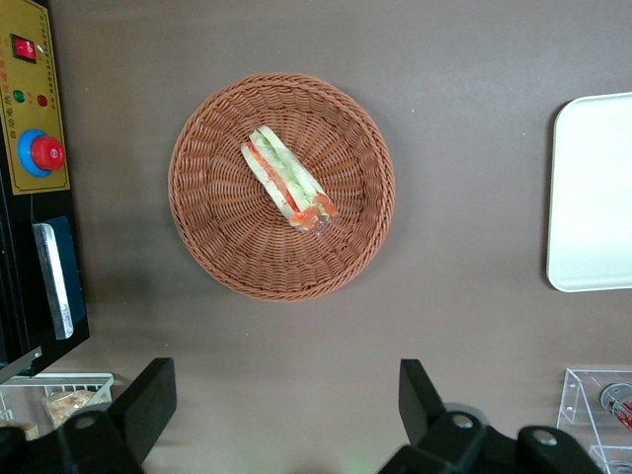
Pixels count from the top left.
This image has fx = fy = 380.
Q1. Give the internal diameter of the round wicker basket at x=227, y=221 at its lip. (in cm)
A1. roughly 27 cm

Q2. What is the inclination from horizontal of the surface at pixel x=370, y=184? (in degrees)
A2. roughly 61°

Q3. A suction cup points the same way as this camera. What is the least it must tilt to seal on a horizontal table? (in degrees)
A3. roughly 14°

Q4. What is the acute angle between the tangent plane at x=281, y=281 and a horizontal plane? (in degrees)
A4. roughly 56°

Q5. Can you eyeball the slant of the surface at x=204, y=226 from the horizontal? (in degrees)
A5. roughly 57°

